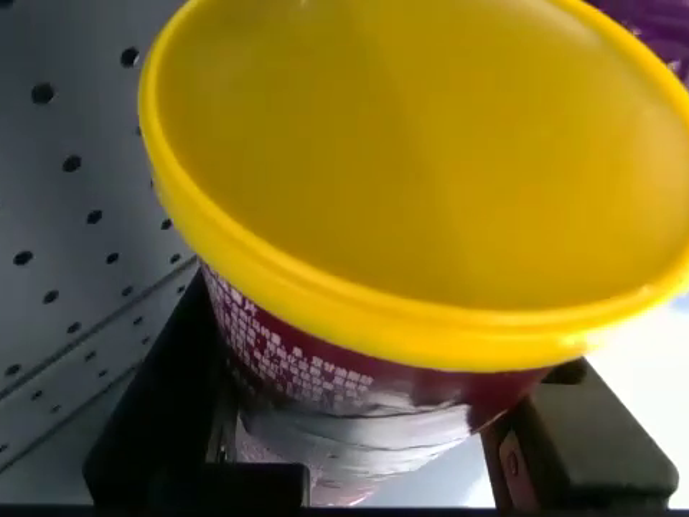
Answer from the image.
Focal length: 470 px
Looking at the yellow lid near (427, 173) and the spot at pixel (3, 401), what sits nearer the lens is the yellow lid near (427, 173).
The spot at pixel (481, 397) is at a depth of 6.4 cm.
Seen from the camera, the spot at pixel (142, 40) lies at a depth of 12.0 cm.
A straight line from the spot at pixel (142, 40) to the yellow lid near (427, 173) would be 10.0 cm long.
